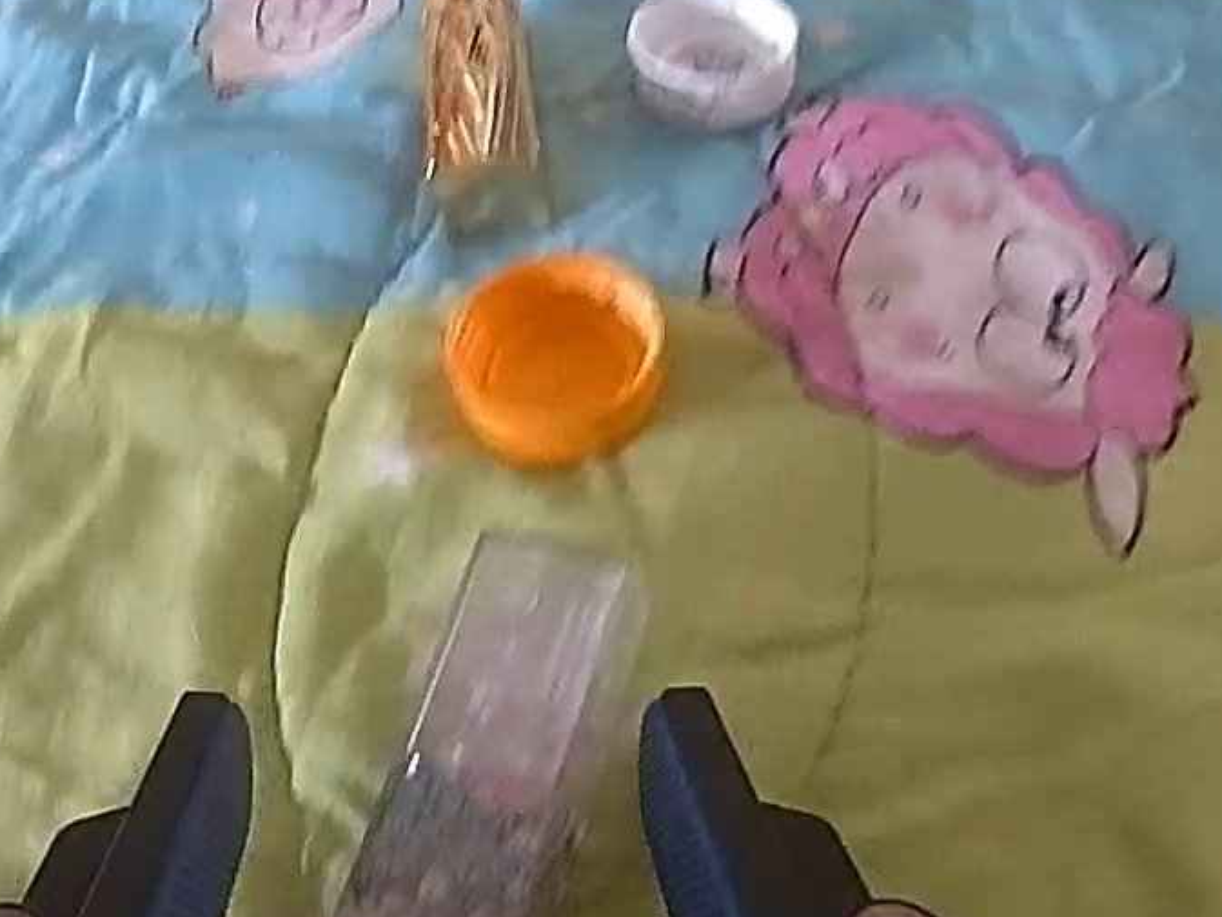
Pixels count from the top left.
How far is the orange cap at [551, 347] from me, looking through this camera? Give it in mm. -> 163 millimetres
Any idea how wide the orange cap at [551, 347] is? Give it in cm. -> 3.1 centimetres
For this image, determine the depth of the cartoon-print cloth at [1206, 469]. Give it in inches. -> 5.3 inches
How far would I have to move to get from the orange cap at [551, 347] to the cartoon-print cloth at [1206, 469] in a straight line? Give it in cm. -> 10.1 centimetres
